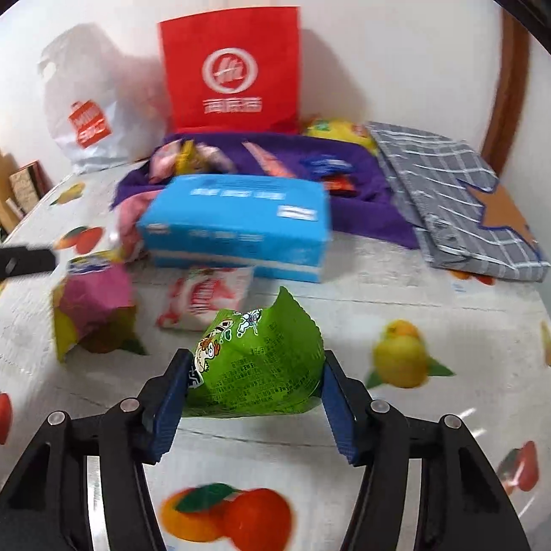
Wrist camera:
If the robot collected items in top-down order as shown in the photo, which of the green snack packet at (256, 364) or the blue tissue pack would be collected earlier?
The blue tissue pack.
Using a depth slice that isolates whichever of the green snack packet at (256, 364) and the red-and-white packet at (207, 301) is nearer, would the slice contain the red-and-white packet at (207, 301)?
No.
